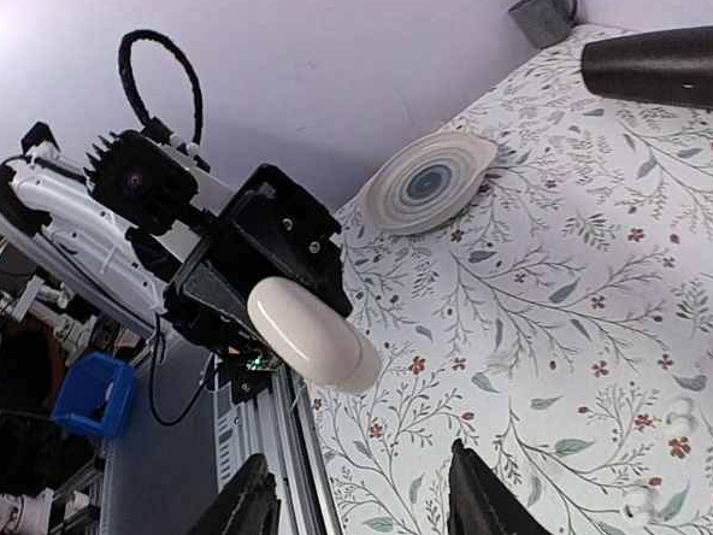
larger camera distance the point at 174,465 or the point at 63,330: the point at 63,330
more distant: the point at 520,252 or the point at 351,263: the point at 351,263
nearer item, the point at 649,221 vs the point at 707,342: the point at 707,342
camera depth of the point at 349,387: 134 millimeters
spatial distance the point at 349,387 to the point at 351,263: 437 millimeters
